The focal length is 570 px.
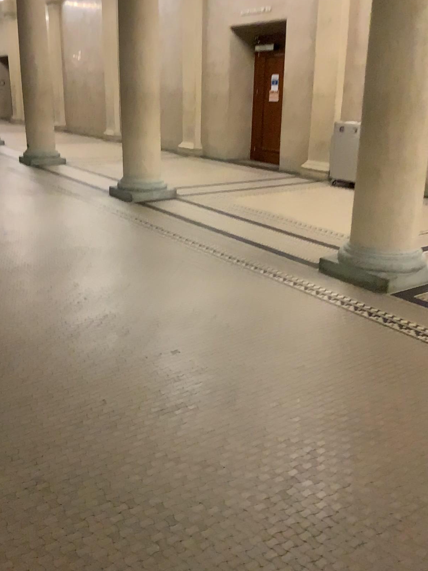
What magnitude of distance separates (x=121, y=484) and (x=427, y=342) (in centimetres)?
214

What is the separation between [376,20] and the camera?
405 centimetres

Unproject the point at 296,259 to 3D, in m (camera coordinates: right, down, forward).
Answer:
(0.72, -0.23, 5.00)

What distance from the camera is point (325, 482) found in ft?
7.50

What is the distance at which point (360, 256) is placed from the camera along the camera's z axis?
4512 millimetres

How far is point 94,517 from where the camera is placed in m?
2.06

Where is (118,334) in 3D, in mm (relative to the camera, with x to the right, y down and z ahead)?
(-583, 299, 3501)

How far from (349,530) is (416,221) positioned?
3075 mm

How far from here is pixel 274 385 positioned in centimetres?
299

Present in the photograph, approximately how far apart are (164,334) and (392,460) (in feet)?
5.20

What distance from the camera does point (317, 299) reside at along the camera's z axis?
4.17 m

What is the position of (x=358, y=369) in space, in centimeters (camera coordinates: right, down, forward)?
(79, 46, 317)

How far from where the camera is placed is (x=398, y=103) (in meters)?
4.20

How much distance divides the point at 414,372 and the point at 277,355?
0.75 meters

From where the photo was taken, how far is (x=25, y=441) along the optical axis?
8.07 ft

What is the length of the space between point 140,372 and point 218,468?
2.91 ft

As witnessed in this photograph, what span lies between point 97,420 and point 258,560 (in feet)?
3.38

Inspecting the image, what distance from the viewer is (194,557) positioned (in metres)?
1.90
